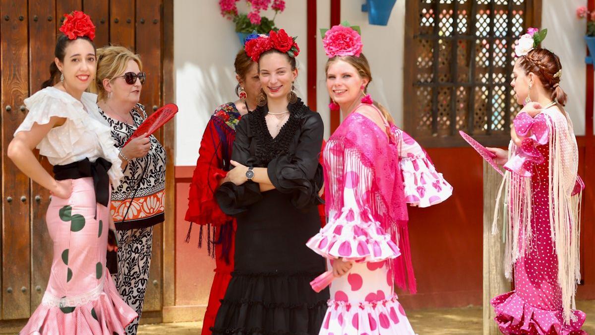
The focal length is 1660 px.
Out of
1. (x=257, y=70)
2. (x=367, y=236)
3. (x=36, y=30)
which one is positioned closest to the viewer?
(x=367, y=236)

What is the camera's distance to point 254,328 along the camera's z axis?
27.7 ft

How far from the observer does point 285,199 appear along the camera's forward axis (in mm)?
8672

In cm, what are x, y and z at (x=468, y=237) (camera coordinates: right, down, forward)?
(141, 58, 1369)

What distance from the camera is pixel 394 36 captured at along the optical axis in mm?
13227

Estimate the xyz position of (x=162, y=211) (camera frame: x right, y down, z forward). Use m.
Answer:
(-0.86, 0.28, 10.56)

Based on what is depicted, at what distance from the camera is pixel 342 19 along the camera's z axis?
12.9 m

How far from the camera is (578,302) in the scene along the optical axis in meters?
14.0

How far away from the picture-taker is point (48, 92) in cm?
863

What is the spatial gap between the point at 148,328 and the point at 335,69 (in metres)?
4.48

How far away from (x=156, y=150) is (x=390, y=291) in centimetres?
255

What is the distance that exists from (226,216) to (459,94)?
4531 mm

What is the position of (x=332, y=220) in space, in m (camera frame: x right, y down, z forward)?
(0.17, 0.26, 8.17)

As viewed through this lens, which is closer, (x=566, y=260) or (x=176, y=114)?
(x=566, y=260)

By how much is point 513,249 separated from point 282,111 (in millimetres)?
2248

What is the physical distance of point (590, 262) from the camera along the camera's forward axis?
46.3 feet

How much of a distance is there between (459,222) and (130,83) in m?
4.24

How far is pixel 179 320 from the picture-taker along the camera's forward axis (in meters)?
12.7

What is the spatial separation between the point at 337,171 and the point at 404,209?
1.45ft

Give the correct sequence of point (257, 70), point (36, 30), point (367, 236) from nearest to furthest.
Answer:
point (367, 236), point (257, 70), point (36, 30)

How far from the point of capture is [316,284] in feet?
26.2

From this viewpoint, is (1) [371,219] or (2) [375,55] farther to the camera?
(2) [375,55]

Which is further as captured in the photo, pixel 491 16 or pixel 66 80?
pixel 491 16
